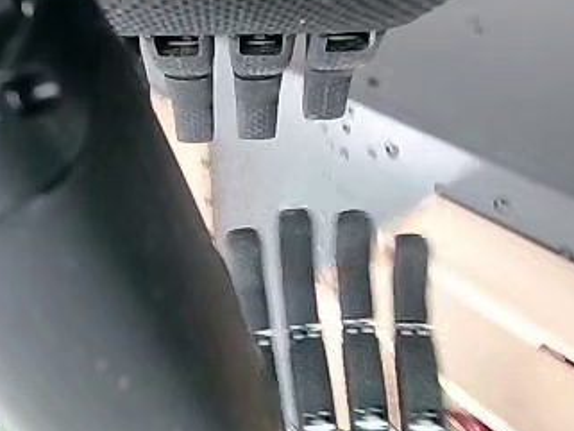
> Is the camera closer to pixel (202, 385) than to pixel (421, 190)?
Yep.
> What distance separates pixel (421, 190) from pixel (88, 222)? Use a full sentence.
A straight line from pixel (421, 190) to pixel (88, 222) would be 40.3 centimetres long.
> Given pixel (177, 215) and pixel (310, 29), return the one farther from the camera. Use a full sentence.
Out of pixel (177, 215) and pixel (310, 29), the one further from the camera is pixel (310, 29).
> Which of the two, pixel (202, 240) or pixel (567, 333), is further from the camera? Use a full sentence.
Of the two, pixel (202, 240) and pixel (567, 333), the farther is pixel (567, 333).
